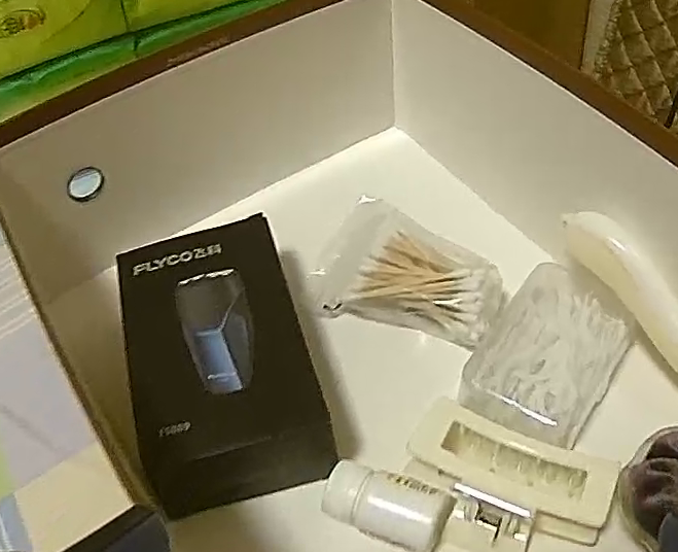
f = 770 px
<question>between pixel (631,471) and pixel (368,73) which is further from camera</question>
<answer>pixel (368,73)</answer>
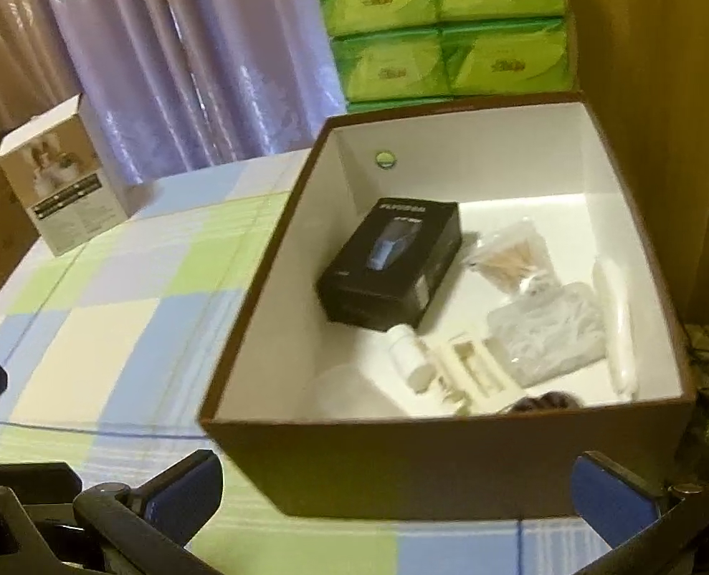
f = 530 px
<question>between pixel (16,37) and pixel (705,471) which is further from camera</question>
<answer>pixel (16,37)</answer>
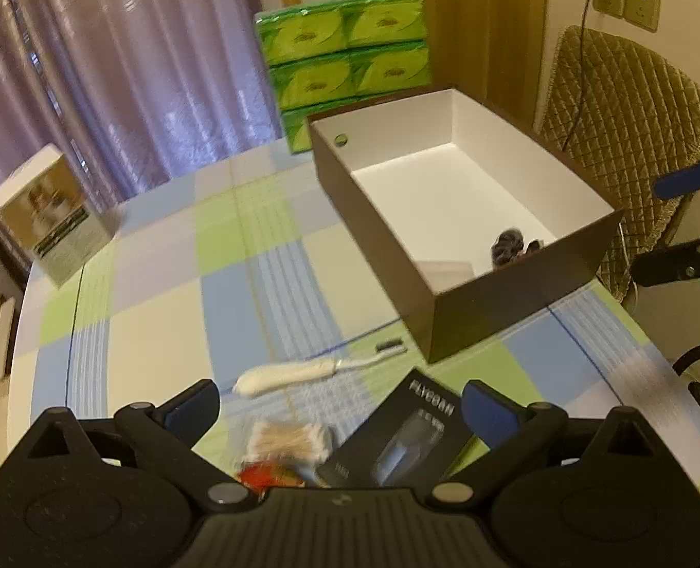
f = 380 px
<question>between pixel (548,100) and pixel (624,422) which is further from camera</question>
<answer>pixel (548,100)</answer>
